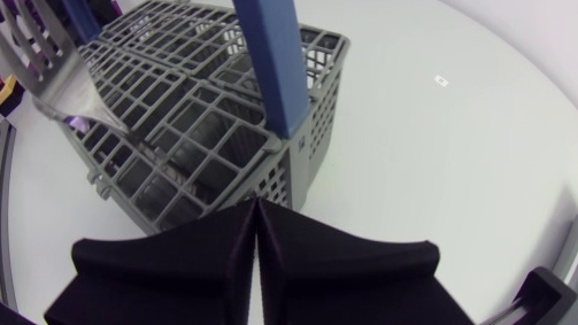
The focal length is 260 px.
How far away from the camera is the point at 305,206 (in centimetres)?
21.7

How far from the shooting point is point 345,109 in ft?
0.880

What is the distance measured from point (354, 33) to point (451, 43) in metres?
0.167

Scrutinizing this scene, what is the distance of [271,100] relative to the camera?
0.100 metres

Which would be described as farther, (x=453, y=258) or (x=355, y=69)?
(x=355, y=69)

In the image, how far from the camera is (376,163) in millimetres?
234

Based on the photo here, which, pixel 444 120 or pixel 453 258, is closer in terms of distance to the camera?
pixel 453 258

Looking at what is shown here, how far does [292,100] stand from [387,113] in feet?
0.629

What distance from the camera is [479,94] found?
27.0 centimetres

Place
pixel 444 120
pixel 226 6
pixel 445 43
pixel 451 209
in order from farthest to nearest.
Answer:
pixel 226 6 > pixel 445 43 > pixel 444 120 > pixel 451 209

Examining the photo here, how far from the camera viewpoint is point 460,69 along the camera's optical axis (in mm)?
295

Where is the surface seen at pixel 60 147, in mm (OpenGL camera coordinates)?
(-325, 12, -268)

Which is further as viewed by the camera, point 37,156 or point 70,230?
point 37,156

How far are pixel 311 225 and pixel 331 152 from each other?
0.176 m

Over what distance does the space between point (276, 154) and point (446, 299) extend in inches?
3.51

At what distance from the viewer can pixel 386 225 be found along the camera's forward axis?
0.666 ft

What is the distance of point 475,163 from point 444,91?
103 millimetres

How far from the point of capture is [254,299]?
0.178 m

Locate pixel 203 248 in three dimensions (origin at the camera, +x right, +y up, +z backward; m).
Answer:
(-0.017, -0.019, -0.051)

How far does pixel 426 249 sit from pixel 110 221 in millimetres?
268

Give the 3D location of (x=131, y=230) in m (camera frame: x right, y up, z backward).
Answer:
(-0.146, -0.068, -0.209)

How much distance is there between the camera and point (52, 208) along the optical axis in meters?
0.219

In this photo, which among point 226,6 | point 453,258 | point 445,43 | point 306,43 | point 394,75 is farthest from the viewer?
point 226,6
